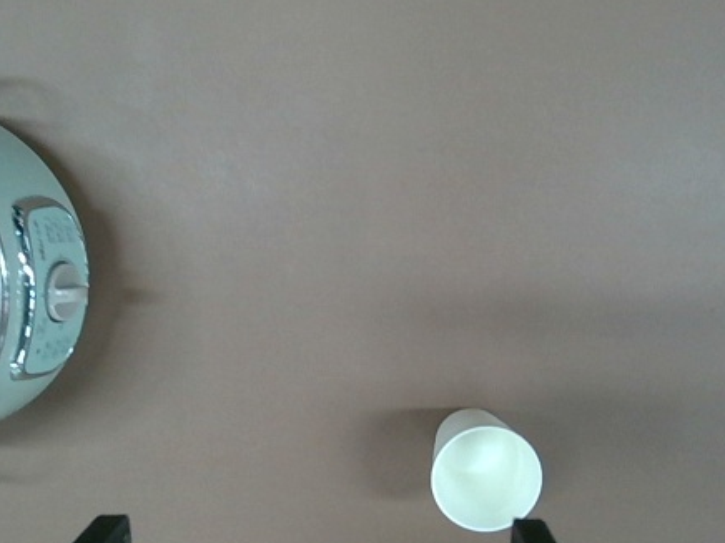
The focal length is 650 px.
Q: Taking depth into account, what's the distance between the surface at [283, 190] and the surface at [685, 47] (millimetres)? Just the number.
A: 330
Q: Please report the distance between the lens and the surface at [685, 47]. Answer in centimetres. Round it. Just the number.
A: 50
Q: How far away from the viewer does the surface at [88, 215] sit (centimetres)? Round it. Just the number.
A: 51
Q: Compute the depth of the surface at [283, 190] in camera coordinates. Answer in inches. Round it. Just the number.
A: 20
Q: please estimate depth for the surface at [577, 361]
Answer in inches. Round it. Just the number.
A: 20
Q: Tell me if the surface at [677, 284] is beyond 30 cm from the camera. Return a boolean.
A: True
